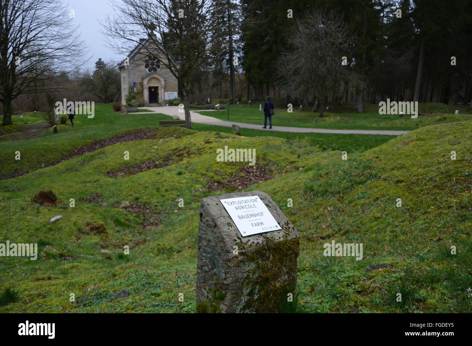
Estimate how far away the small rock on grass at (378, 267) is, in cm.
476.2
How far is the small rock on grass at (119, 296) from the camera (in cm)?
527.7
